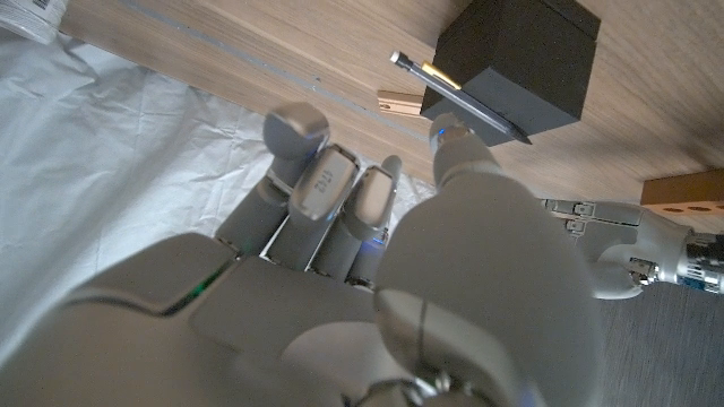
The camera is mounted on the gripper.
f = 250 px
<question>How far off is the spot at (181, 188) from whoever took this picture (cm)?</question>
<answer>Around 57.1 cm.</answer>
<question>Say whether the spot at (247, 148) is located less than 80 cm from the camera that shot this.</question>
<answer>Yes.</answer>
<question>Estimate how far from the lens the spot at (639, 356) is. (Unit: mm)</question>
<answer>Around 1298 mm.</answer>
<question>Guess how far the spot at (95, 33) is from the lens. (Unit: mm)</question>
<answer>Around 469 mm.</answer>
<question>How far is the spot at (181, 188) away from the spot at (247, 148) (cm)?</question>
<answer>Around 16.6 cm.</answer>
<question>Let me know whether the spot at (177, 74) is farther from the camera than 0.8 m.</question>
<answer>No.</answer>
